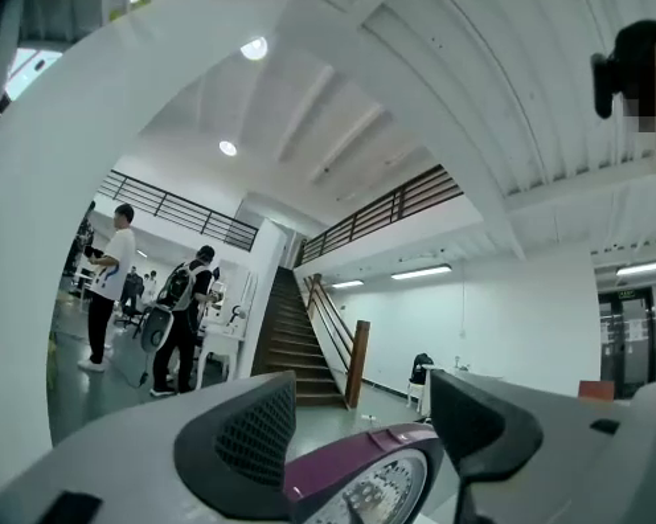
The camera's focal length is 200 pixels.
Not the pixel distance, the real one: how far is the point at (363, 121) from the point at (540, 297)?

5.58 metres

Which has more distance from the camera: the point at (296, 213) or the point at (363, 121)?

the point at (296, 213)

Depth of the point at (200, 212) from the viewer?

5.71 metres

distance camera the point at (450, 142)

1.15 metres

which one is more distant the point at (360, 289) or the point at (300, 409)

the point at (360, 289)

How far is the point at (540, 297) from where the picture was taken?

1.71 metres

